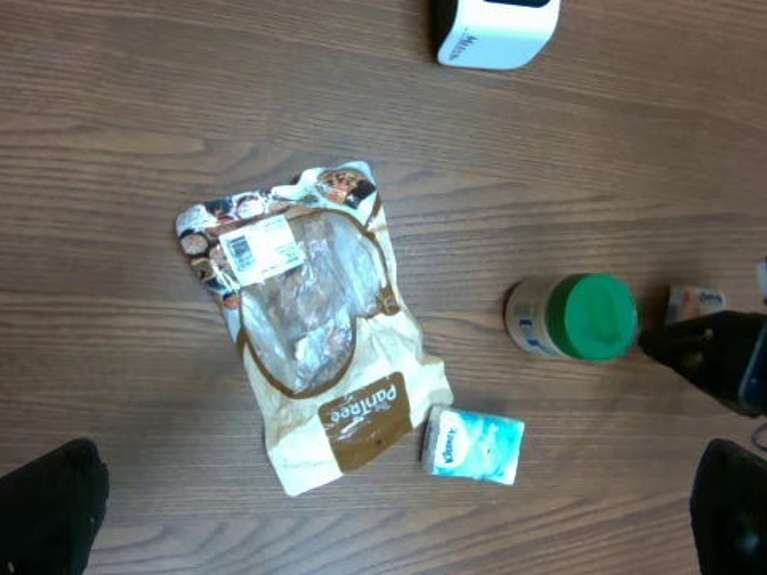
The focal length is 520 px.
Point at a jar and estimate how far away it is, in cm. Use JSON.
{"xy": [571, 313], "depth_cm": 37.4}
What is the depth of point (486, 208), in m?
0.45
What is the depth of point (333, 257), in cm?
38.6
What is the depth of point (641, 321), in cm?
49.7
